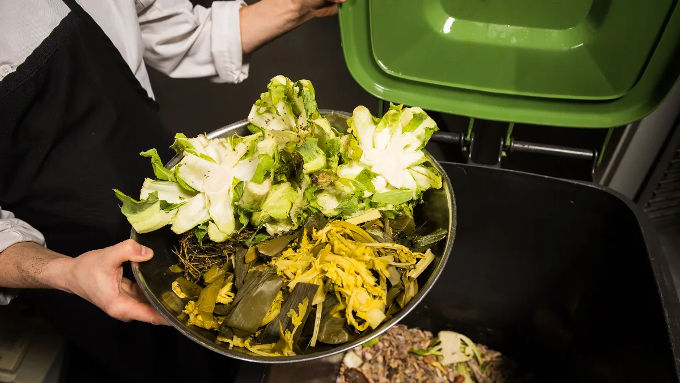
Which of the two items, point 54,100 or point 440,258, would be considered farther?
point 54,100

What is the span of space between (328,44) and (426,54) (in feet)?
2.81

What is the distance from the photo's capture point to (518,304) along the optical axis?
1.10m

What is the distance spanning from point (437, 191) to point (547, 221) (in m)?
0.44

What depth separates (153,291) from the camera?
1.99ft

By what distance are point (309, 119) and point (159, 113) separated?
150 cm

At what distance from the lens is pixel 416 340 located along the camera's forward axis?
116 centimetres

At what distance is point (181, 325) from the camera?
0.58 metres

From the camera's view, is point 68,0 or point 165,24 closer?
point 68,0

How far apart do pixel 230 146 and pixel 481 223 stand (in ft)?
2.23

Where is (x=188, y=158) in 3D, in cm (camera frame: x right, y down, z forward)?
(-24, -5, 64)

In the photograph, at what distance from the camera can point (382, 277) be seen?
610 millimetres

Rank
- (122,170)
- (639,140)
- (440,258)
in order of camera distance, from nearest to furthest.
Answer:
1. (440,258)
2. (122,170)
3. (639,140)

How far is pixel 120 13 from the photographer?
3.03ft

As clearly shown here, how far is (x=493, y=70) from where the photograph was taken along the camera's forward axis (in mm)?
864

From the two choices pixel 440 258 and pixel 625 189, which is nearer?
pixel 440 258

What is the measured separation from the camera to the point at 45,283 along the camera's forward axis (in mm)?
751

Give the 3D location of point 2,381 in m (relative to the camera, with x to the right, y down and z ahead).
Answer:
(-0.95, 0.53, 1.15)

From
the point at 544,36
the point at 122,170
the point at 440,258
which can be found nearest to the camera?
the point at 440,258

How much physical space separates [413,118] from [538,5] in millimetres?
367

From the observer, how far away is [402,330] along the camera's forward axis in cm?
117

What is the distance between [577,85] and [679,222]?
106 centimetres

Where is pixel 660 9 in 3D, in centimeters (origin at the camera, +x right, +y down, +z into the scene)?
(56, -32, 72)
